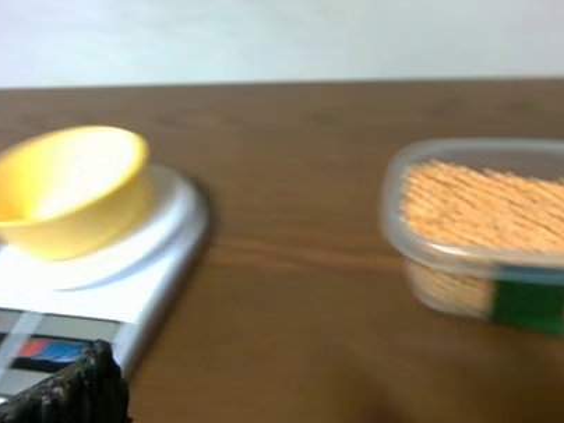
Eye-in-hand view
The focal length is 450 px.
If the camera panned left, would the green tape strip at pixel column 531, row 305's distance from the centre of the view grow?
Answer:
Yes
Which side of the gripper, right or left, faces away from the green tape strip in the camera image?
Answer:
Left
